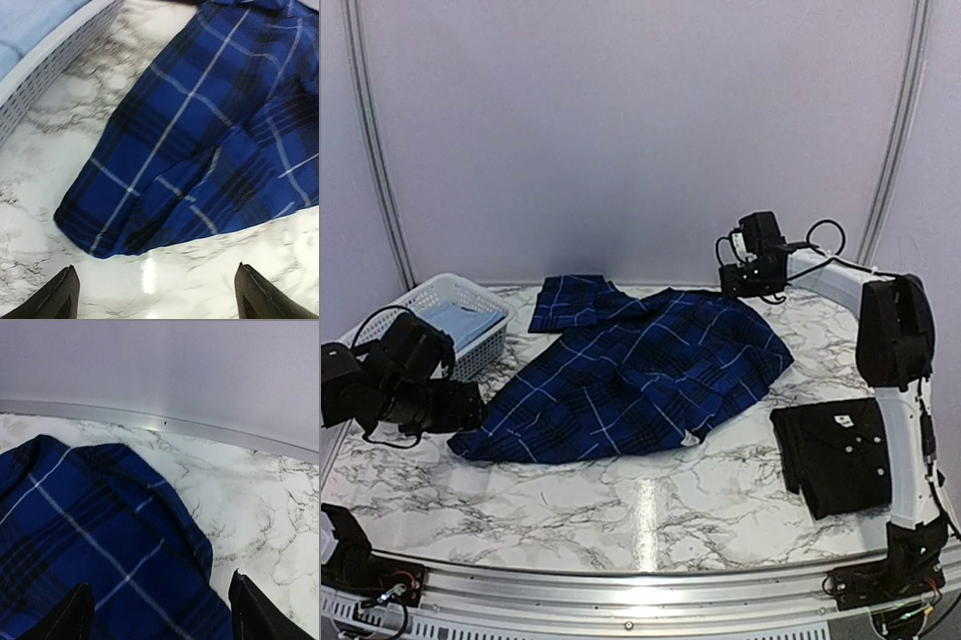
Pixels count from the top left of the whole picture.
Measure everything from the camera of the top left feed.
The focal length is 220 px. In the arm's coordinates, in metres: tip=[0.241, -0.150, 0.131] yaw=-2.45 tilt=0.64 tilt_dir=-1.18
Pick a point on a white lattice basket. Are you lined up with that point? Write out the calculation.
White lattice basket: at (38, 87)
Going straight down, the gripper lands at: (132, 241)
Gap right in the image ≈ -0.095 m
Gap up in the image ≈ 0.147 m
Image right, in the arm's axes = (cos(yaw), sin(yaw)) = (cos(-2.45), sin(-2.45)) = (-0.770, -0.638)
Image up, in the arm's axes = (-sin(yaw), cos(yaw)) = (0.638, -0.770)
Move = gap right * image right + gap up * image up = -0.095 * (-0.770, -0.638) + 0.147 * (0.638, -0.770) = (0.167, -0.053) m
Goal = tip + move = (0.241, -0.150) + (0.167, -0.053) = (0.408, -0.203) m
Length of the move = sqrt(0.167^2 + (-0.053)^2) = 0.175 m
Lined up (within 0.02 m)? 0.175 >= 0.02, so no
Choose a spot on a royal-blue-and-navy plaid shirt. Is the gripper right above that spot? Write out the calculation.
Royal-blue-and-navy plaid shirt: at (224, 133)
Going straight down, the gripper lands at: (132, 241)
Gap right in the image ≈ 0.105 m
Gap up in the image ≈ 0.111 m
Image right, in the arm's axes = (cos(yaw), sin(yaw)) = (cos(-2.45), sin(-2.45)) = (-0.770, -0.638)
Image up, in the arm's axes = (-sin(yaw), cos(yaw)) = (0.638, -0.770)
Move = gap right * image right + gap up * image up = 0.105 * (-0.770, -0.638) + 0.111 * (0.638, -0.770) = (-0.010, -0.152) m
Goal = tip + move = (0.241, -0.150) + (-0.010, -0.152) = (0.231, -0.302) m
Length of the move = sqrt((-0.010)^2 + (-0.152)^2) = 0.152 m
Lined up (within 0.02 m)? 0.152 >= 0.02, so no
